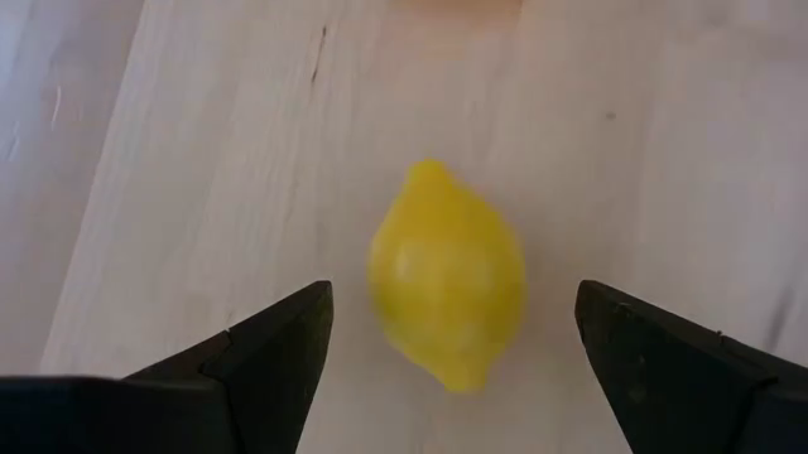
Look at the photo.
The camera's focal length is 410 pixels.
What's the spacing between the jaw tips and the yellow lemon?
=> 1.5 cm.
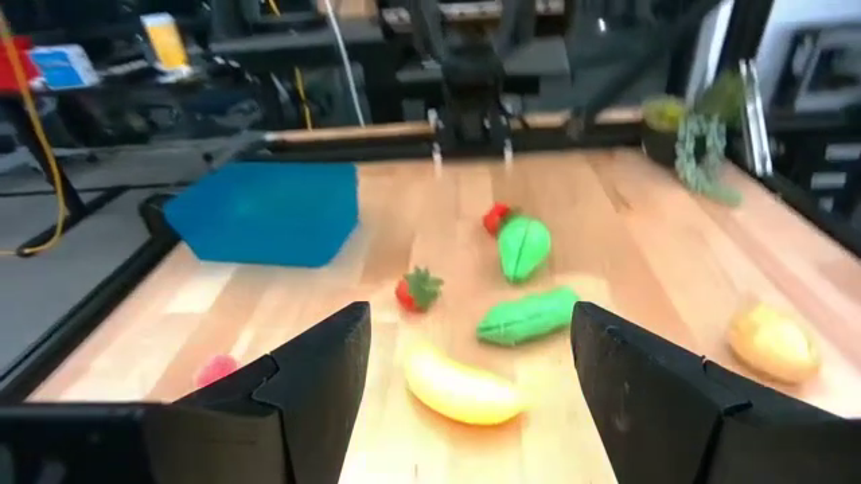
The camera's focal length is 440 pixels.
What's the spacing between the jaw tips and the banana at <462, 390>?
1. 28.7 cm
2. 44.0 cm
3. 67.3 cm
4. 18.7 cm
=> 4
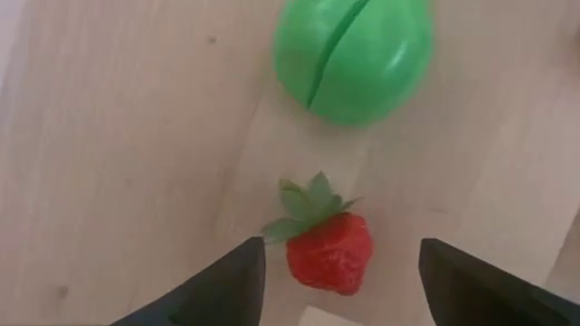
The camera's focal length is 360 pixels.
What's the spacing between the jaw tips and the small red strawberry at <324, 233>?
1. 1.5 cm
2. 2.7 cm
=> 2
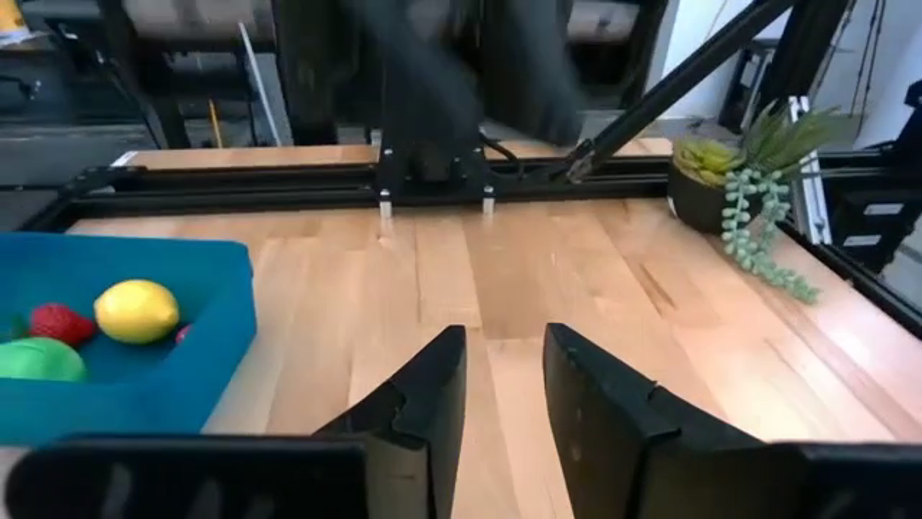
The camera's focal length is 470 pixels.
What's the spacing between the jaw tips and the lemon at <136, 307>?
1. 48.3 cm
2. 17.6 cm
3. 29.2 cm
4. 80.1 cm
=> 3
